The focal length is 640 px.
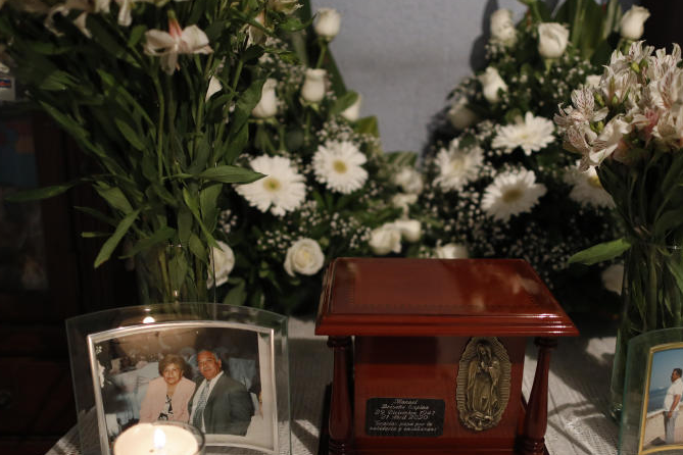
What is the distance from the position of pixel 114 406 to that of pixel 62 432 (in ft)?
1.79

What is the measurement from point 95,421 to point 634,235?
0.76 meters

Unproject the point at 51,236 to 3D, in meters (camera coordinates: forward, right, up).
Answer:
(1.14, -0.50, -0.02)

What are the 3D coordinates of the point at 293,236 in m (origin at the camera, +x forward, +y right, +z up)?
(1.21, -0.09, -0.02)

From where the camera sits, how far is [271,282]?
1246mm

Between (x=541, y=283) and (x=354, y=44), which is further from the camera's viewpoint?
(x=354, y=44)

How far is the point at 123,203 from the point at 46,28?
21 centimetres

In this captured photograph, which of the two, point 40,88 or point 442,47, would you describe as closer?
point 40,88

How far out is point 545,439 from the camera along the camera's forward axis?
911 mm

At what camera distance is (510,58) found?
132cm

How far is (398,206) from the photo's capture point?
138cm

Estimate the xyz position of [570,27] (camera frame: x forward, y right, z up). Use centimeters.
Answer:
(131, 48, 42)

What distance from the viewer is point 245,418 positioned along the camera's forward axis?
0.85 m

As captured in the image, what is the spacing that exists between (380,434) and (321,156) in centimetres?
57

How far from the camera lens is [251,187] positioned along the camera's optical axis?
45.6 inches

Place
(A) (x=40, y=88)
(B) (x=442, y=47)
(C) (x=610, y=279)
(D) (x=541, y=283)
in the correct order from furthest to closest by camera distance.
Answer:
(B) (x=442, y=47) > (C) (x=610, y=279) > (D) (x=541, y=283) > (A) (x=40, y=88)

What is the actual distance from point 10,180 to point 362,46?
76cm

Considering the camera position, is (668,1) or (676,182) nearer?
(676,182)

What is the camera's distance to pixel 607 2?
136cm

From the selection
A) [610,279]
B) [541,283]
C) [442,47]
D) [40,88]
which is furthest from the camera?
[442,47]

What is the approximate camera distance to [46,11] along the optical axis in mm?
717

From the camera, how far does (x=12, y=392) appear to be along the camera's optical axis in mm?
1240

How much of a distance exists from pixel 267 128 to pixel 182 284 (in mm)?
480
